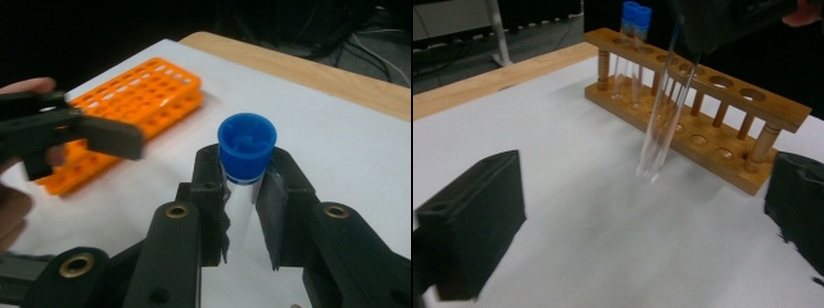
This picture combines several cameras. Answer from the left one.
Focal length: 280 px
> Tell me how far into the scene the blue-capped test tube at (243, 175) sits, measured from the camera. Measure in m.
approximately 0.084 metres
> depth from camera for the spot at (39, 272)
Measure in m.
approximately 0.094 metres
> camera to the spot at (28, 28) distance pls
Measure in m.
approximately 0.800 metres
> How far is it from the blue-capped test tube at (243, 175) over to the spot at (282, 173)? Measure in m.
approximately 0.012 metres
